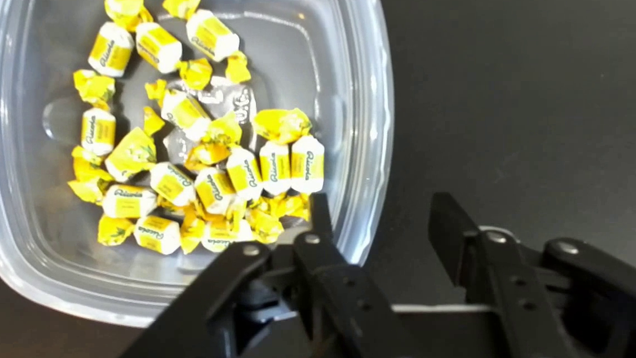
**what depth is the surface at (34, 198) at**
0.204m

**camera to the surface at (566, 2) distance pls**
0.208m

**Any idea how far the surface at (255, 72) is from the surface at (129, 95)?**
0.073m

